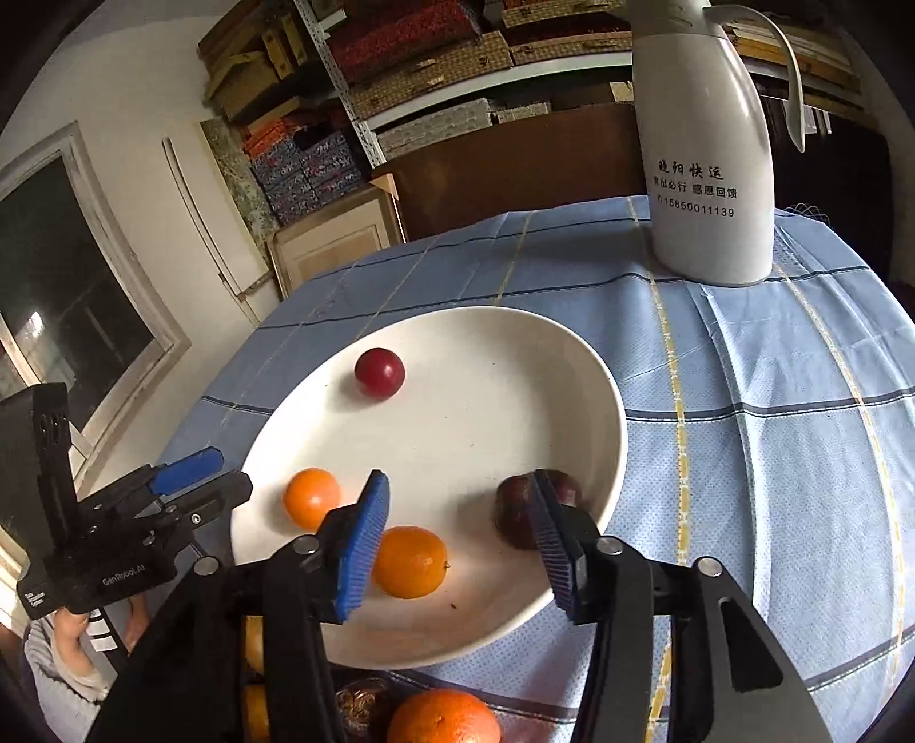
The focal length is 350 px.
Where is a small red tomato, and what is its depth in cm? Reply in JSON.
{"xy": [379, 367], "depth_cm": 25.5}
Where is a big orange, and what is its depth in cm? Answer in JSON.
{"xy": [313, 491], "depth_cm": 19.5}
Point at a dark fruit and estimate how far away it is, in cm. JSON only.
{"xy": [513, 494], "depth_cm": 15.8}
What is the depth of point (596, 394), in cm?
18.3
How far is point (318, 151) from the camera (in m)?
1.076
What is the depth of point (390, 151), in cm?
101.1
